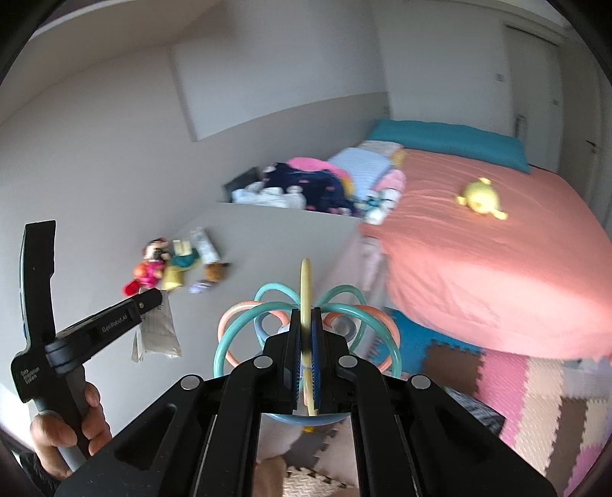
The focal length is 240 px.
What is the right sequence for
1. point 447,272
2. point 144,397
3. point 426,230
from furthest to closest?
point 426,230 → point 447,272 → point 144,397

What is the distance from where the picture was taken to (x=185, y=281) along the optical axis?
1.442ft

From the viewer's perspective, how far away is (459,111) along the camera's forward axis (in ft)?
6.121

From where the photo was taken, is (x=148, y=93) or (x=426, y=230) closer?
(x=148, y=93)

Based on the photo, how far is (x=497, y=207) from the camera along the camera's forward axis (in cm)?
82.6

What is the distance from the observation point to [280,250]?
1.500 ft

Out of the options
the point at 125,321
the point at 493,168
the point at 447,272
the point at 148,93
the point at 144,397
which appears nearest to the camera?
the point at 125,321

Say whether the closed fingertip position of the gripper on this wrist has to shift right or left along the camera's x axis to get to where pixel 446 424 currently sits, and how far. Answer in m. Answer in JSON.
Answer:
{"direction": "right", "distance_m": 0.043}

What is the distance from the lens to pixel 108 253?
465 millimetres

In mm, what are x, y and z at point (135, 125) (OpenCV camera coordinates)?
(-448, -349, 428)

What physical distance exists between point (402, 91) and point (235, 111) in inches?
93.94

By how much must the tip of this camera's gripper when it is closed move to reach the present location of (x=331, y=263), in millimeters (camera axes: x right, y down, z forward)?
(44, -27, 275)

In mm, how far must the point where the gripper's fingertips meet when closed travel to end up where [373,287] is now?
672

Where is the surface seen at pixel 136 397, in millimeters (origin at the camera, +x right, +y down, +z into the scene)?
(-261, 217, 247)

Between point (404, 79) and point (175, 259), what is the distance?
2878mm

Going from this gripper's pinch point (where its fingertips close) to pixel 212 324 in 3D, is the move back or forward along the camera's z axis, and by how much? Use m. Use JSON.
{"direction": "forward", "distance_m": 0.216}

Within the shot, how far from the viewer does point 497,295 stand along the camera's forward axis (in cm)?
64.5

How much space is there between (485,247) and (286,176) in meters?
0.801

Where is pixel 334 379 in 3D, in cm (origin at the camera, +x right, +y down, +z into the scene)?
(1.0, 4.3, 7.5)

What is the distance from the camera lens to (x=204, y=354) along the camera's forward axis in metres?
0.302

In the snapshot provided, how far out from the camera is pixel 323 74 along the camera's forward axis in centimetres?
104.8

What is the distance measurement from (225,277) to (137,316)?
29.8 cm

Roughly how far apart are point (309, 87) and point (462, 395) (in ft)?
4.860

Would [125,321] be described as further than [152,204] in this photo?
No

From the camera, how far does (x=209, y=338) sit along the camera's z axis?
1.061ft

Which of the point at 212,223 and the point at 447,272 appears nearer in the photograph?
the point at 212,223

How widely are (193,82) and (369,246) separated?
82.0 cm
